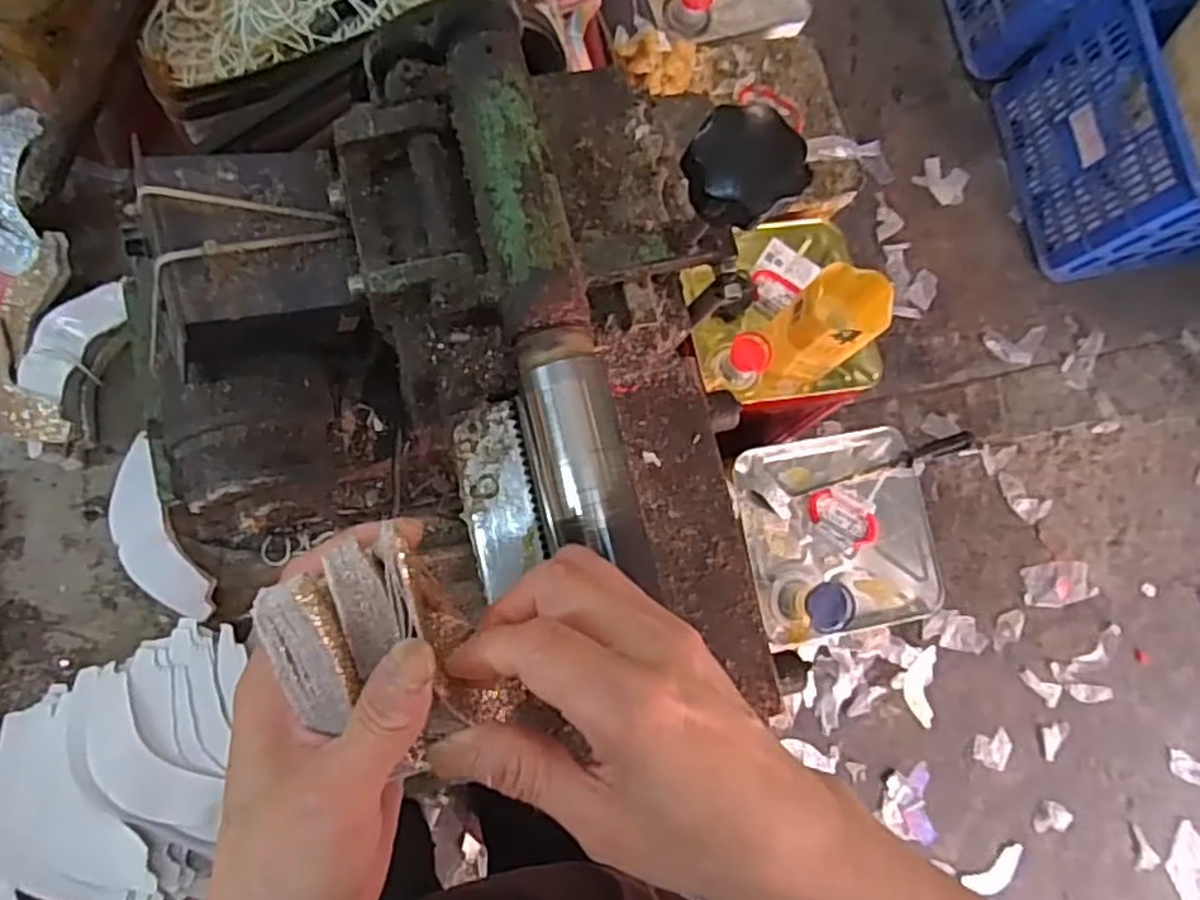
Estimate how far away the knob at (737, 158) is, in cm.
27.4
